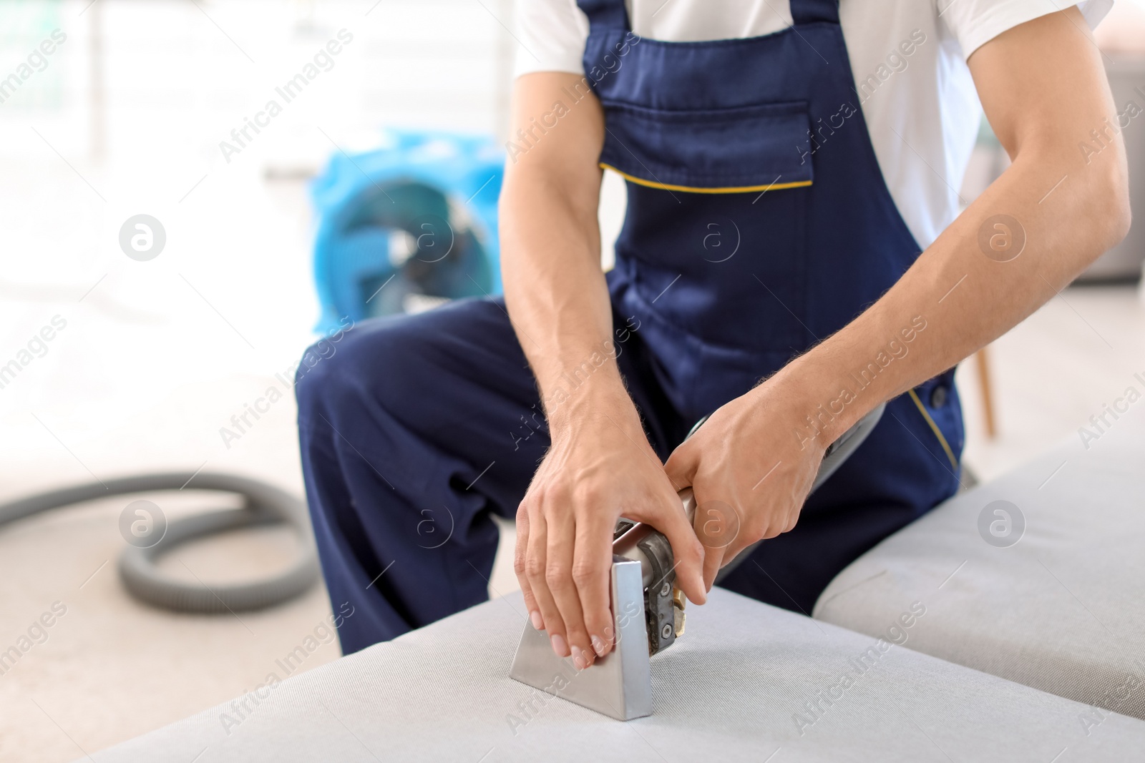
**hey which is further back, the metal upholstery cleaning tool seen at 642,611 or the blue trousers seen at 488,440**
The blue trousers.

